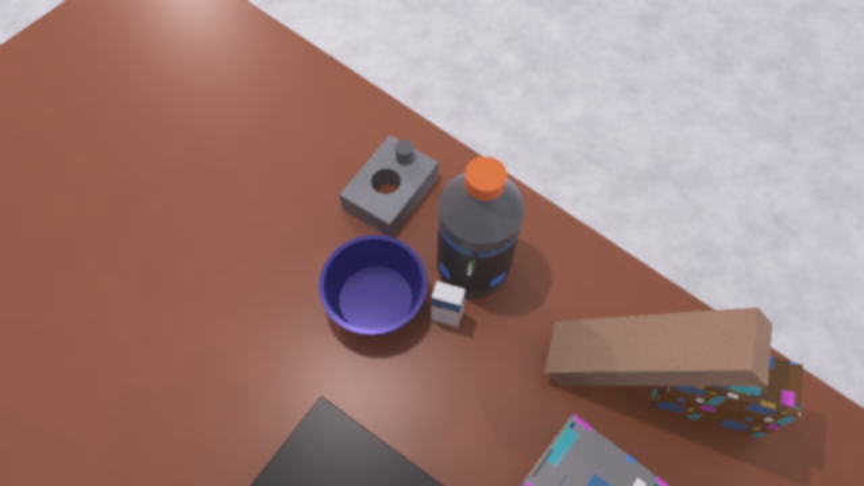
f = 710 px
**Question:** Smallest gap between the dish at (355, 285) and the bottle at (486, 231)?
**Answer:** approx. 1.5 cm

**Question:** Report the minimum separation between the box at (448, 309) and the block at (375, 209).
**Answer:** approx. 7.8 cm

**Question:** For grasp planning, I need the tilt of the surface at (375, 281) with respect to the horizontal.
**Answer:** approx. 0 deg

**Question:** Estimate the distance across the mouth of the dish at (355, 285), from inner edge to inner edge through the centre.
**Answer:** approx. 8.3 cm

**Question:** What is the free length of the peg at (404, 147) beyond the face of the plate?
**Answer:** approx. 1.7 cm

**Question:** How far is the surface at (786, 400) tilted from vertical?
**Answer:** approx. 90 deg

